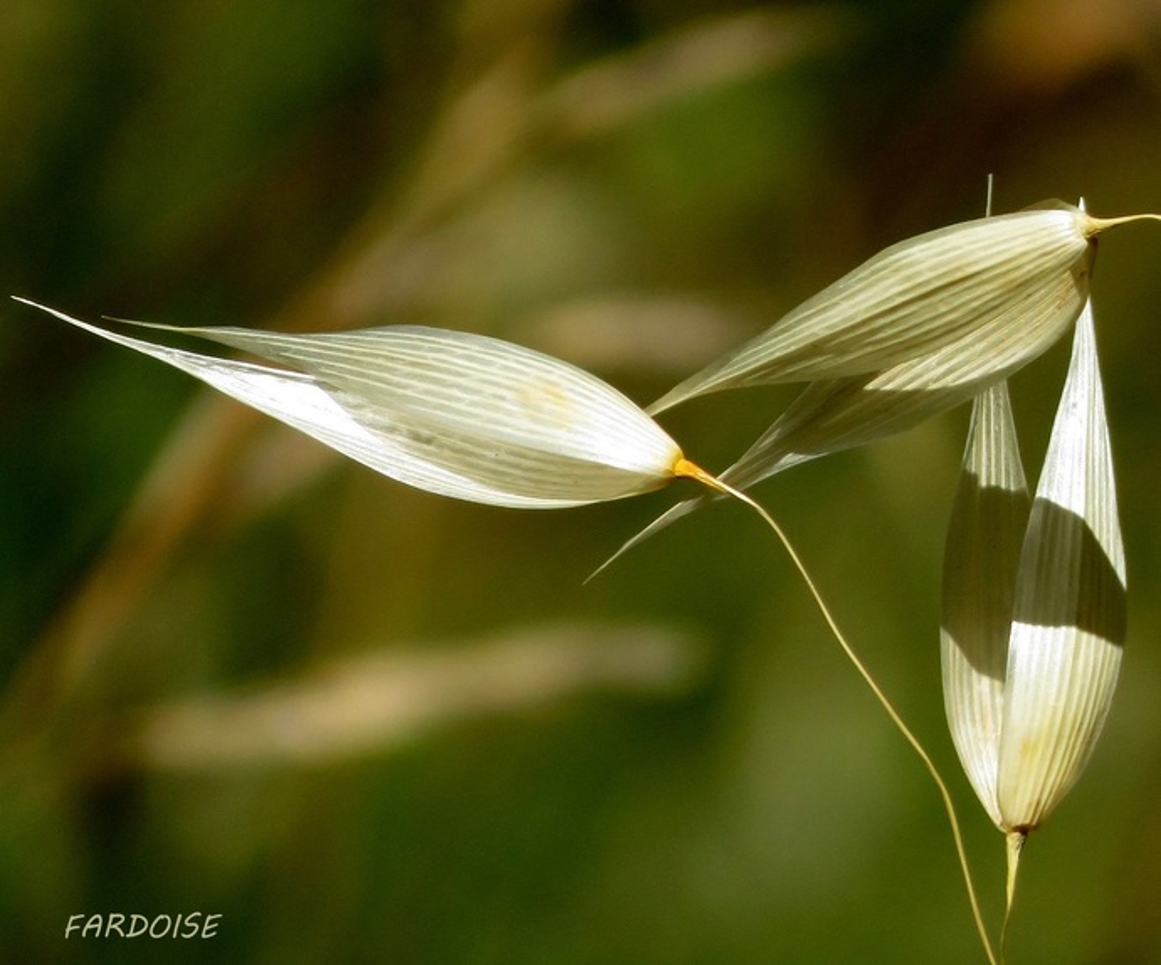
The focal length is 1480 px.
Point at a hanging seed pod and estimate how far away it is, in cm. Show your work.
Position in the image: (441, 411)
Edges: (17, 300), (698, 471)
Span in the image = √((698 - 17)² + (471 - 300)²) = 702 px
True span ≈ 2.4 cm
Depth = focal length · true span / span in the image = 1480 · 2.4 / 702 = 5.1 cm
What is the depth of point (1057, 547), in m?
0.056
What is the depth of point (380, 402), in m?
0.050
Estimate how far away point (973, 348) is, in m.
0.052
